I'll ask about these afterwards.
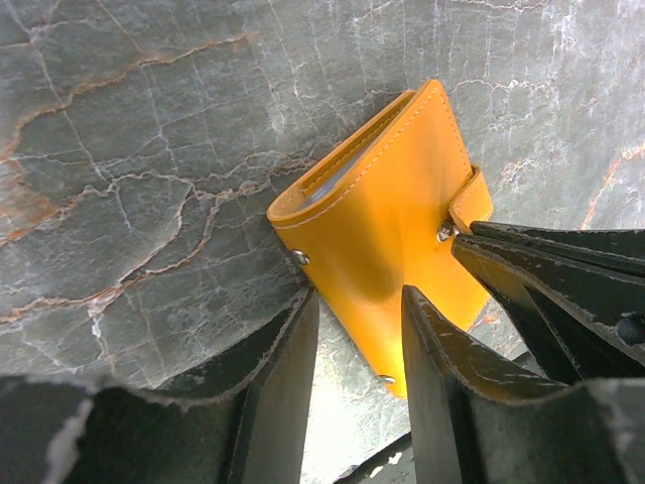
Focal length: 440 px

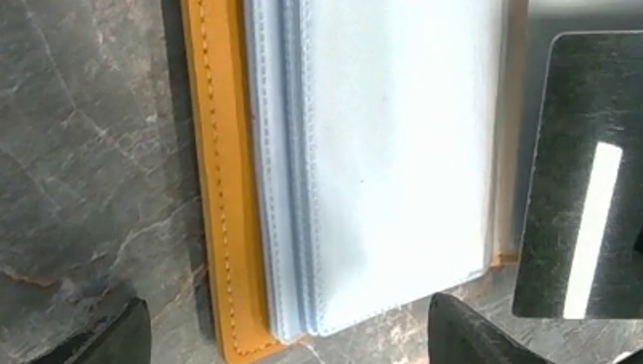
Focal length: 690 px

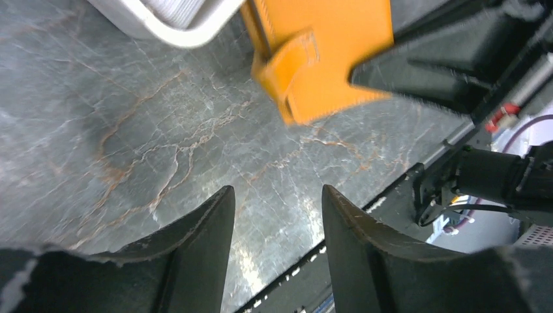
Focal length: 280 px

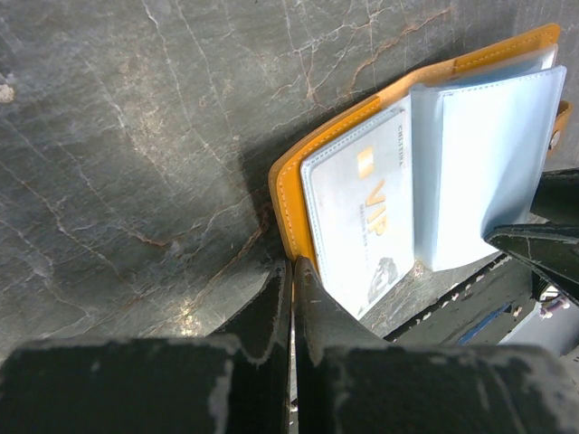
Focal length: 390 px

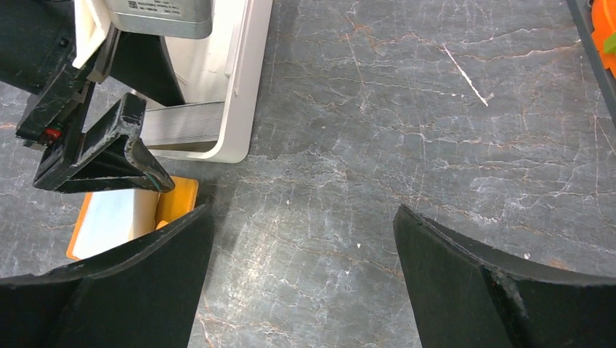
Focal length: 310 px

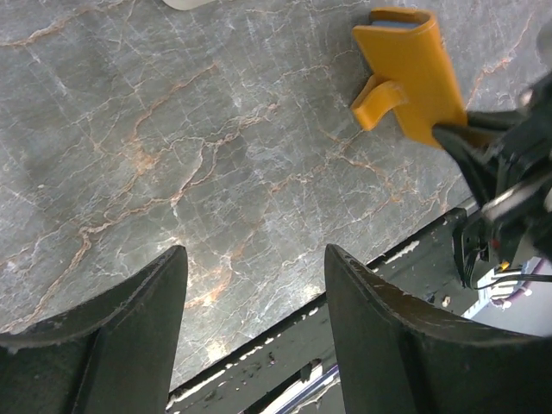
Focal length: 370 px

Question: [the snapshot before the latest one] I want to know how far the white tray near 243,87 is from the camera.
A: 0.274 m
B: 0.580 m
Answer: A

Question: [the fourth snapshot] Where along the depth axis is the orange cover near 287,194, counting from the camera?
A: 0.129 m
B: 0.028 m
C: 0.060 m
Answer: A

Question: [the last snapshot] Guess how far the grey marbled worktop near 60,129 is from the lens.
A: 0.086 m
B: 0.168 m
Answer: B

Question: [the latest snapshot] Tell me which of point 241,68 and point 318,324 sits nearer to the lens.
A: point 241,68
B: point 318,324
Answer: A

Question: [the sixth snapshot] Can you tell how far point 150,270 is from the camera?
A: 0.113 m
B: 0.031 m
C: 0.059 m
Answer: A

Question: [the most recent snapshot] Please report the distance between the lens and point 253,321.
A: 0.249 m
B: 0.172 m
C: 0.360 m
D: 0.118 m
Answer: A

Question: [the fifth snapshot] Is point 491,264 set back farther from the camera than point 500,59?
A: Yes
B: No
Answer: B

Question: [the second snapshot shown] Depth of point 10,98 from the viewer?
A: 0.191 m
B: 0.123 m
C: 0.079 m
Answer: B

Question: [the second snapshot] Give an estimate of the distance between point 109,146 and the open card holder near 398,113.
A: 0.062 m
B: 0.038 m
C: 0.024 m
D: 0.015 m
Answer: A

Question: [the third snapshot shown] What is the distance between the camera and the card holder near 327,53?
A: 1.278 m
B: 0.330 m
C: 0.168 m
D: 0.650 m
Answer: C

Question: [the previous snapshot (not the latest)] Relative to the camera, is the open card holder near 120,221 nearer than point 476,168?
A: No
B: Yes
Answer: A

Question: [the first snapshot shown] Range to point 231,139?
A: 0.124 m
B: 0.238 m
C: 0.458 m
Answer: A

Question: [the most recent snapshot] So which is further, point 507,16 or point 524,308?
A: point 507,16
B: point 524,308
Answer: B

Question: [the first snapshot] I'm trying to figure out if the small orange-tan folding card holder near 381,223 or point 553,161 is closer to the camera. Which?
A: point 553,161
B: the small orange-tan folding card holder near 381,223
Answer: B

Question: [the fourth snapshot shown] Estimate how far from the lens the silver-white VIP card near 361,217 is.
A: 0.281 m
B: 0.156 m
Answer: B

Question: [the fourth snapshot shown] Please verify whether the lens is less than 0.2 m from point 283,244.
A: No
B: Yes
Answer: B

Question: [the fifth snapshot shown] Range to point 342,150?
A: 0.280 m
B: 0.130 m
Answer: A

